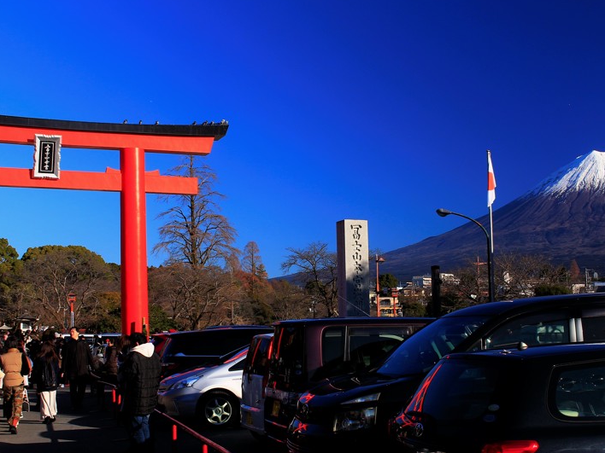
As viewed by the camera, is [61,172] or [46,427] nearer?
[46,427]

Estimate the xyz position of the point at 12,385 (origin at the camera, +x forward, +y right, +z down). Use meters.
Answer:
(14.00, -5.71, 3.13)

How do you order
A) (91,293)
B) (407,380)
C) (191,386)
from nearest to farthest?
(407,380), (191,386), (91,293)

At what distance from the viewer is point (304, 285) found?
54.7 m

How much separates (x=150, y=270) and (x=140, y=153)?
1536 inches

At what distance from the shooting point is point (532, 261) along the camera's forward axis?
184 feet

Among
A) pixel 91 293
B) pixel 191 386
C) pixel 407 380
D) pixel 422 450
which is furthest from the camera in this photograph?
pixel 91 293

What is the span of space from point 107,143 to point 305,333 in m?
23.0

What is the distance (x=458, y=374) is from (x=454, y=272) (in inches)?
2667

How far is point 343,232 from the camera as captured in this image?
1020 inches

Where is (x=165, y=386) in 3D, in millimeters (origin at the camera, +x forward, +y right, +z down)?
(13577, -2622, 3072)

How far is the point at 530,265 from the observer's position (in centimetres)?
5481

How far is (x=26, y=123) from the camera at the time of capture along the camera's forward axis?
2862 cm

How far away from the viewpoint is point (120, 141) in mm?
29789

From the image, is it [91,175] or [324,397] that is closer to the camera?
[324,397]

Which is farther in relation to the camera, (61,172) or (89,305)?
(89,305)

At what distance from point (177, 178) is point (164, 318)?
65.2 feet

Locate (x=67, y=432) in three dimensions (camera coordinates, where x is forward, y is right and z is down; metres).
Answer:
(13.91, -4.62, 4.04)

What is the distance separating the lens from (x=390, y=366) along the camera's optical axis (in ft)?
23.8

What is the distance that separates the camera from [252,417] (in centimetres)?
985

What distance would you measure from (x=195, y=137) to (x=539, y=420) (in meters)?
27.9

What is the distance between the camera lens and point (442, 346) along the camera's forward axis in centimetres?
703

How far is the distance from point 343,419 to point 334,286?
42337mm
